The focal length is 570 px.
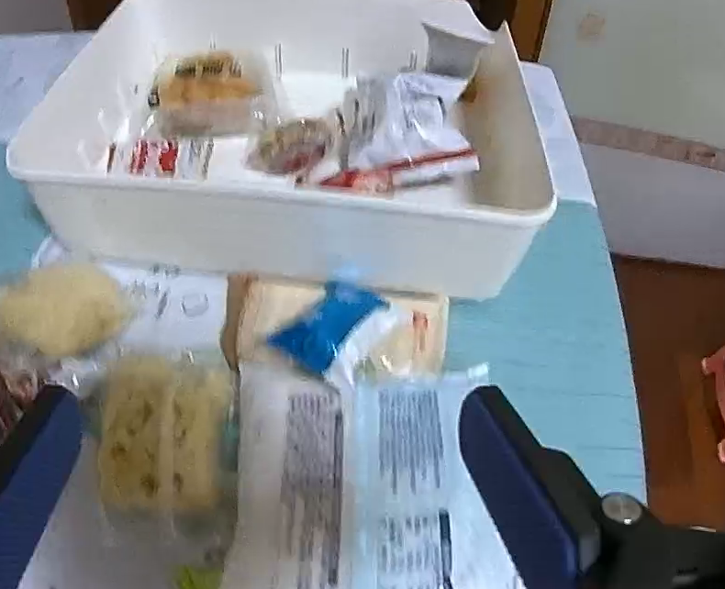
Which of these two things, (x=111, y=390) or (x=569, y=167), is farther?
(x=569, y=167)

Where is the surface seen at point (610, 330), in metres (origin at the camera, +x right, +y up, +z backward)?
(0.162, -0.026, -0.339)

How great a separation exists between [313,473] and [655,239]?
3.981 ft

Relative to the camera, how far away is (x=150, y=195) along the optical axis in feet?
0.901

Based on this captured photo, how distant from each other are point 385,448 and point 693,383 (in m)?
1.107

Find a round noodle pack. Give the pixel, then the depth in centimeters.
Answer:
(58, 310), 26.9 centimeters

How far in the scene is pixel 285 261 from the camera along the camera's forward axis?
1.037 ft

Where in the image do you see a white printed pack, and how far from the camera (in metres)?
(342, 489), 0.235 metres

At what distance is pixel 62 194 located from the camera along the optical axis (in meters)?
0.279

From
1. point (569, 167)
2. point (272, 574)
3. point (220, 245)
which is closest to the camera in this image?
point (272, 574)

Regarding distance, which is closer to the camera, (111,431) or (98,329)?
(111,431)

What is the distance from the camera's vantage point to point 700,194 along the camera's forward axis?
1.073 meters

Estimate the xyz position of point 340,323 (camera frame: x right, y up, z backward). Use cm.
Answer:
(-1.1, -1.4, -28.1)

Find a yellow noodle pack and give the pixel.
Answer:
(163, 434)

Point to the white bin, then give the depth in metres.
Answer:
[296,237], 0.296 metres

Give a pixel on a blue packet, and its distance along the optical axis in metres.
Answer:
(329, 328), 0.274 metres

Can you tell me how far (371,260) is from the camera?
0.307 m

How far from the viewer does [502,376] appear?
315 mm

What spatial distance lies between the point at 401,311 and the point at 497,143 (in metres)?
0.148

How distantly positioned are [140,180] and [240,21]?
0.235 m

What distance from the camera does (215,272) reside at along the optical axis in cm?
33.5

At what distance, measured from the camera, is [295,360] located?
0.270 metres
